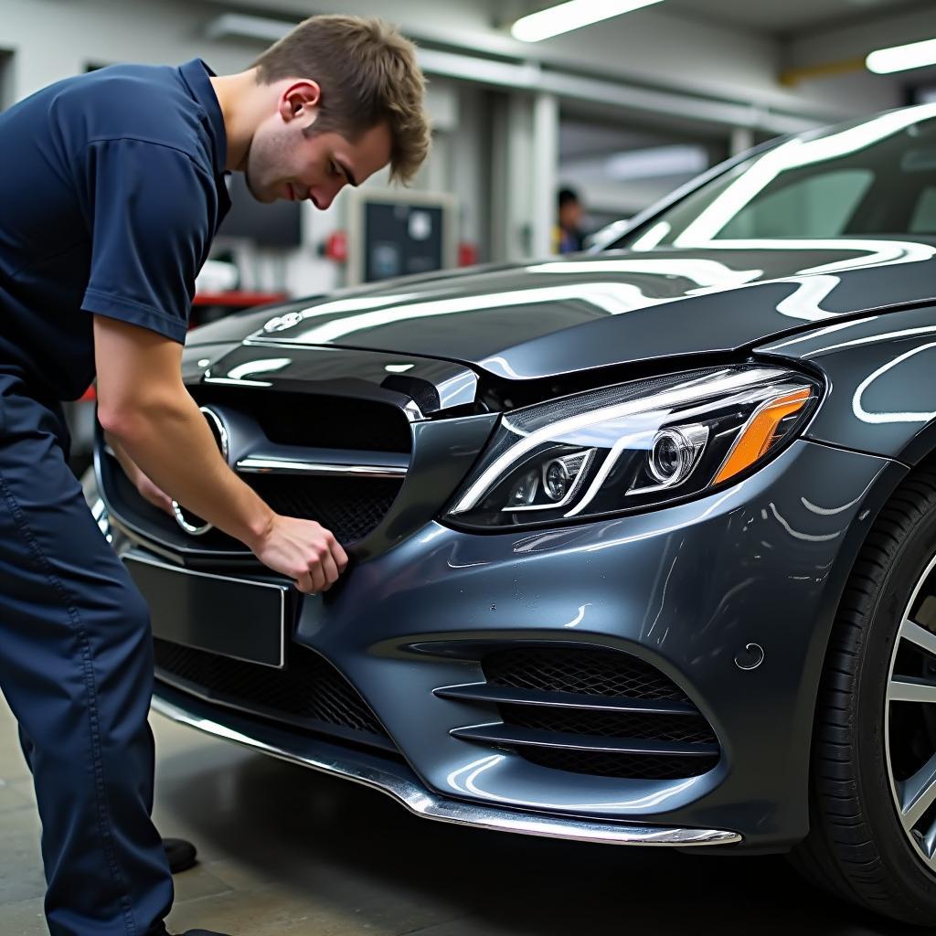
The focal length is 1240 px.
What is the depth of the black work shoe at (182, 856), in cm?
176.3
